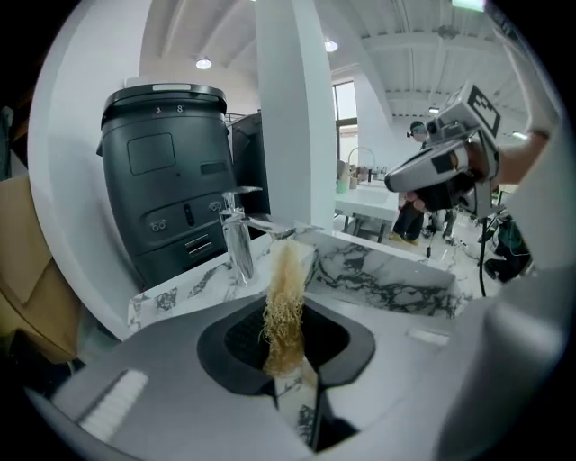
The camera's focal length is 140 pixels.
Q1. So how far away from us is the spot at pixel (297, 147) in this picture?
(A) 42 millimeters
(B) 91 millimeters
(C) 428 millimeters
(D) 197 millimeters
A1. C

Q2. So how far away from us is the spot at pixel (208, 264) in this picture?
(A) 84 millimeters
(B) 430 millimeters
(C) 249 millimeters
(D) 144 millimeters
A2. C

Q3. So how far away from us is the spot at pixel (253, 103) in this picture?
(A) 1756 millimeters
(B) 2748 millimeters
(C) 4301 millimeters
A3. C

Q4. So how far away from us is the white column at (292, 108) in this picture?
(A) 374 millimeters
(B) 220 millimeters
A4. A

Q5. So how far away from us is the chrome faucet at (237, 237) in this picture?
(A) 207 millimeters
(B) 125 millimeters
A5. A

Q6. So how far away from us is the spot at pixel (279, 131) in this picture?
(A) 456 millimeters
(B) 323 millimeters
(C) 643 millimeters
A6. A

